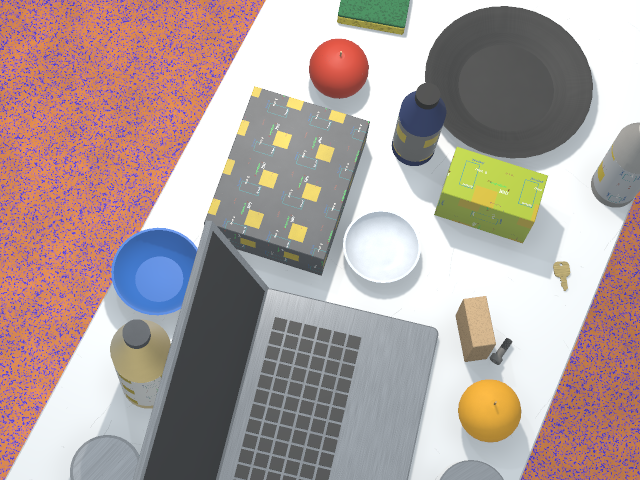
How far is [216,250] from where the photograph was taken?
1.556 meters

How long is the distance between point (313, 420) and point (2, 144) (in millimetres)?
1109

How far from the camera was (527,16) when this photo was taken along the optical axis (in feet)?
6.094

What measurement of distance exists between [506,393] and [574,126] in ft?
1.290

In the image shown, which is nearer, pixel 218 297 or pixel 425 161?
pixel 218 297

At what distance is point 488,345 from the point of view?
1.645m

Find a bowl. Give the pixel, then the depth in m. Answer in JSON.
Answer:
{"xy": [381, 246], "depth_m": 1.751}

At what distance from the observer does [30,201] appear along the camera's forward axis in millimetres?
2482

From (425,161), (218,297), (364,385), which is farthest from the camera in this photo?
(425,161)

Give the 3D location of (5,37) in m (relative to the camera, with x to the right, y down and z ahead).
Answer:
(-0.600, -0.386, 2.593)

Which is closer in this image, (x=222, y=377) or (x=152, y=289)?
(x=222, y=377)

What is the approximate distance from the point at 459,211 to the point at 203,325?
15.31 inches

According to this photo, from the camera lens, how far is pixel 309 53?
184.5 centimetres

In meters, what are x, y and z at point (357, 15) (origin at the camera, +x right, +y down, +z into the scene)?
(0.051, -0.304, 1.841)

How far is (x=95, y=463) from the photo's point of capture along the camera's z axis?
160.6 centimetres

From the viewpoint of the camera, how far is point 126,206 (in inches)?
97.95

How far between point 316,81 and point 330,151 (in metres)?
0.110

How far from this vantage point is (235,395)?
165.0cm
